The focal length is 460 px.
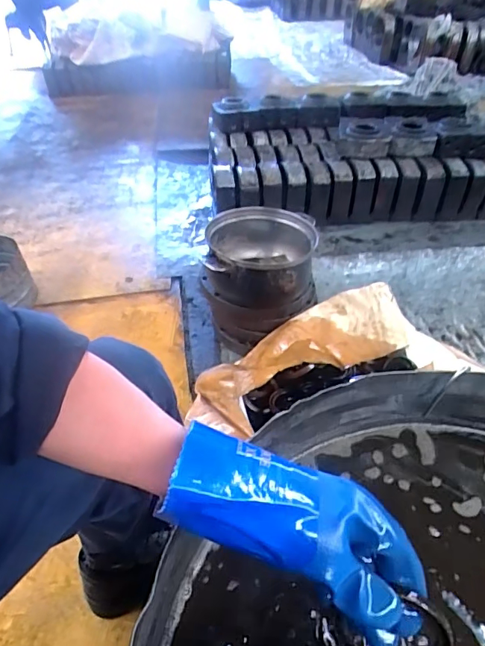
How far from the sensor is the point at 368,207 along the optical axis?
4.688ft

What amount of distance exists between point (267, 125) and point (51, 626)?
1631 millimetres

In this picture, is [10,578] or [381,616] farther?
[10,578]

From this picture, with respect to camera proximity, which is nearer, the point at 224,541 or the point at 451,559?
the point at 224,541

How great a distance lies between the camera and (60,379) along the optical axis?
0.344m

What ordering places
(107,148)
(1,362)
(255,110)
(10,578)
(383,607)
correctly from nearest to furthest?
(1,362) < (383,607) < (10,578) < (255,110) < (107,148)

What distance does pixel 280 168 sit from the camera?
4.752ft

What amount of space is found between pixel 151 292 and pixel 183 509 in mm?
1012

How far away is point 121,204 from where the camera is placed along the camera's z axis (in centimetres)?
168.2

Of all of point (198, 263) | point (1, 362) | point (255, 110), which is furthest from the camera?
point (255, 110)

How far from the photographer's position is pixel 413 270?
123.0cm

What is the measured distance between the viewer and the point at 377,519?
0.343 metres

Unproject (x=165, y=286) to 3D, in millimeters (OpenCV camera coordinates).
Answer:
(-220, -103, 1301)

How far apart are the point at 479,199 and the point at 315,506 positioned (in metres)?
1.397

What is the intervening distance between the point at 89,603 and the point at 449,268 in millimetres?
1114

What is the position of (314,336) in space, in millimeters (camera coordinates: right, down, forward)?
(149, 28, 944)

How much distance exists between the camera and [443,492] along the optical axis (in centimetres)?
50.9

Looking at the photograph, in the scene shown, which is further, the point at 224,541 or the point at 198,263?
the point at 198,263

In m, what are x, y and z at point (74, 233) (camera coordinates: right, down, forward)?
(-0.574, -0.308, 1.568)

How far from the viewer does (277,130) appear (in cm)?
171.4

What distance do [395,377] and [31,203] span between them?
1.657 m

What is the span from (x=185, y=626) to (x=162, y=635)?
2.7cm

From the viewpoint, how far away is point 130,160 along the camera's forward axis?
1.978 m
